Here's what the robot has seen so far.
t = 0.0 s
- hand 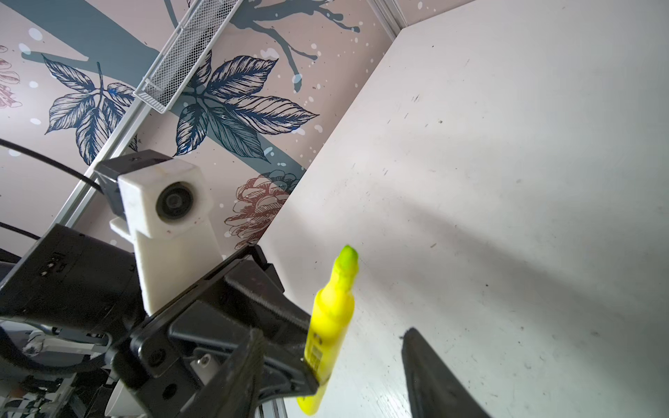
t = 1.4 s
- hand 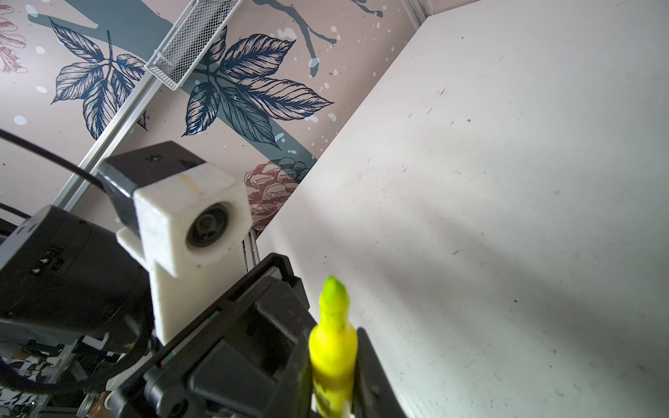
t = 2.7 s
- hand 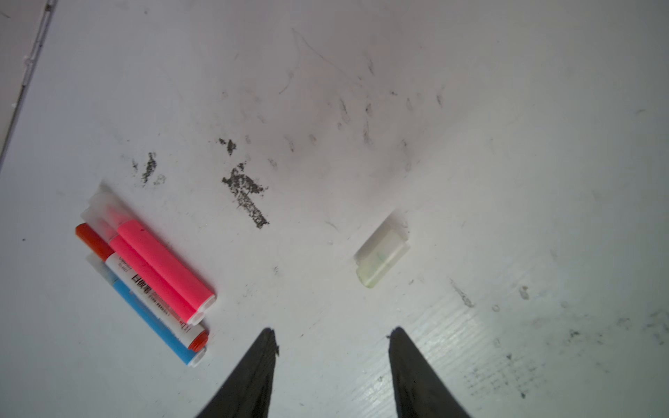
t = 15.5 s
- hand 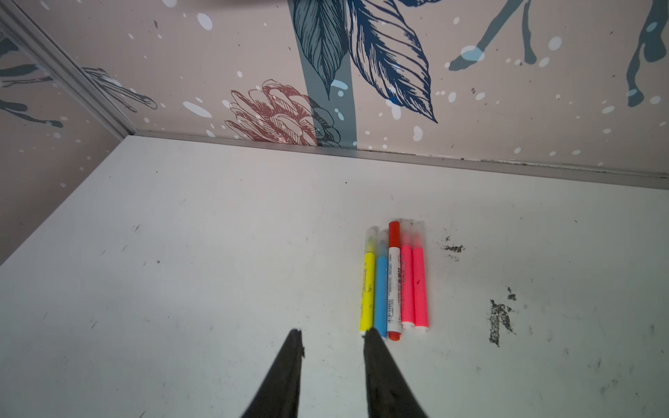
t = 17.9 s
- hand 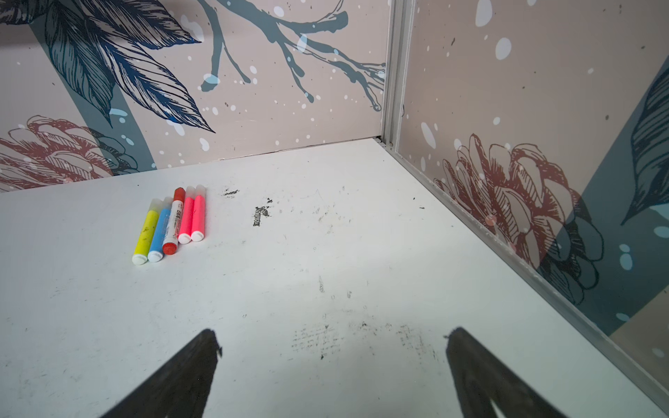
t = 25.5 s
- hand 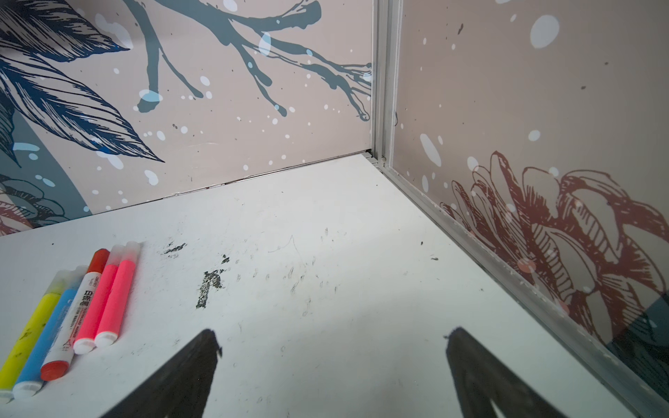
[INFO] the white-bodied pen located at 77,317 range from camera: 0.23 metres
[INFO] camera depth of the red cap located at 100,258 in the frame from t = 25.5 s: 0.28 metres
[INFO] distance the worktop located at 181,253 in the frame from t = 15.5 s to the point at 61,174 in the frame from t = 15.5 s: 0.43 metres
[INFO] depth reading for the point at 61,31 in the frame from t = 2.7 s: 0.20 metres
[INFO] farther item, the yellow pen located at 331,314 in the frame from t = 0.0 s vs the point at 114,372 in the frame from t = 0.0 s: the point at 114,372 in the frame from t = 0.0 s
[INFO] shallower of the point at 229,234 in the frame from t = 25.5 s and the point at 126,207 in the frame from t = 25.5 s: the point at 229,234 in the frame from t = 25.5 s
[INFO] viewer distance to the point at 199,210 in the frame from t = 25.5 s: 0.38 metres
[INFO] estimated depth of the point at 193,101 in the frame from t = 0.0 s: 0.55 metres
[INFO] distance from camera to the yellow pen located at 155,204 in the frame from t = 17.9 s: 0.38 metres
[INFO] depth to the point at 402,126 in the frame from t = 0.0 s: 0.43 metres
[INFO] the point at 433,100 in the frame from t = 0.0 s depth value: 0.40 metres
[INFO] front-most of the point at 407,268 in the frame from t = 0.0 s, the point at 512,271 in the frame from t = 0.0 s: the point at 512,271 in the frame from t = 0.0 s
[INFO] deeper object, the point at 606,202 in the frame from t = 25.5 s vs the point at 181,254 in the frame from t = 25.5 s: the point at 181,254 in the frame from t = 25.5 s
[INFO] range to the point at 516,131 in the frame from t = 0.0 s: 0.27 metres
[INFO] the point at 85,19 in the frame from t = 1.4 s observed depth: 0.42 metres
